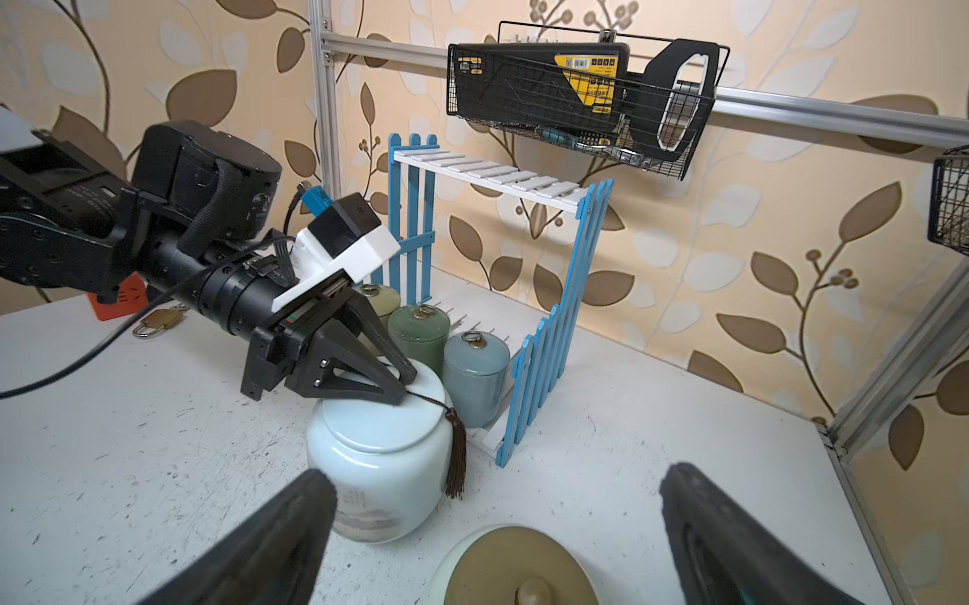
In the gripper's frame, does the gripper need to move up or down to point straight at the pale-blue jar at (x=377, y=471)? down
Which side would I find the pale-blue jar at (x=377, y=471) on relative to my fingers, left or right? left
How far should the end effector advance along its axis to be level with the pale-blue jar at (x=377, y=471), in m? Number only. 0.105
